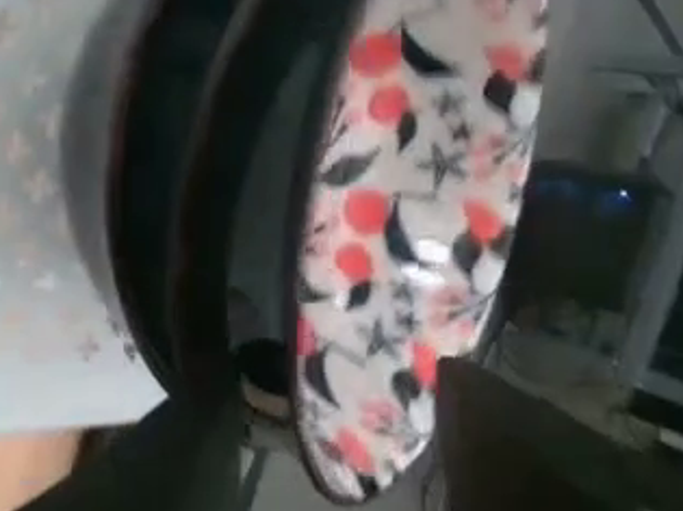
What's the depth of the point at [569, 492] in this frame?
The depth is 2.7 inches.
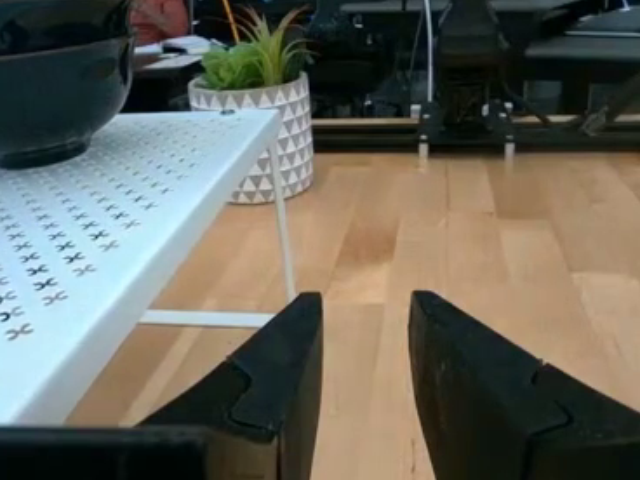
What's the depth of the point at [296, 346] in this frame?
The depth is 3.1 inches.
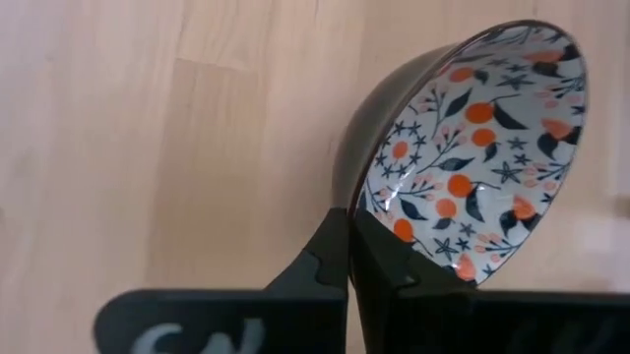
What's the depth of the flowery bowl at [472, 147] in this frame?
The depth is 6.1 inches.
